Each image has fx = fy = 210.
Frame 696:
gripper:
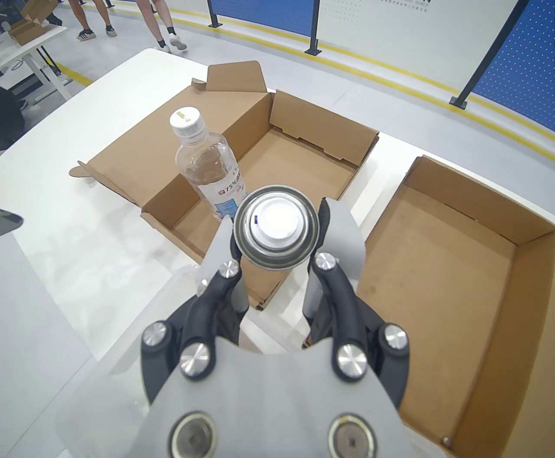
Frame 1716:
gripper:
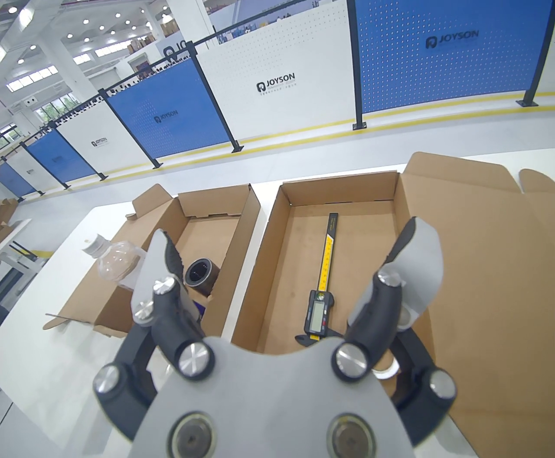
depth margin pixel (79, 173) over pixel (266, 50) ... 80.6 inches
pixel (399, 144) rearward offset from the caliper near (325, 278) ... 56.0 inches
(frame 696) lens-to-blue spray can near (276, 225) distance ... 3.4 inches
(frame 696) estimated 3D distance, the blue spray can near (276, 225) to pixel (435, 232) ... 13.4 inches
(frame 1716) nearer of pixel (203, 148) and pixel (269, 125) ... pixel (269, 125)
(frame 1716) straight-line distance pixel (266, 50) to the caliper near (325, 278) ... 88.1 inches
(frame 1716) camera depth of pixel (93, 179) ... 158.5 inches
